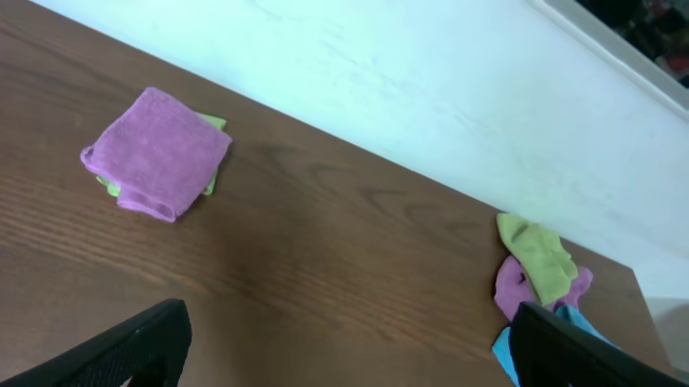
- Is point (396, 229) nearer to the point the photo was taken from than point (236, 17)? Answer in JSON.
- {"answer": false}
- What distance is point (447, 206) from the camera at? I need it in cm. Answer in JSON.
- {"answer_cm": 74.1}
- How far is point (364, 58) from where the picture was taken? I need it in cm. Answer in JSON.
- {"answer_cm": 57.3}
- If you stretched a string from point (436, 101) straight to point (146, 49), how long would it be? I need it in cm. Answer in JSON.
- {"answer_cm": 50.8}
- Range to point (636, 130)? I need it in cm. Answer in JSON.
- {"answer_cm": 63.4}
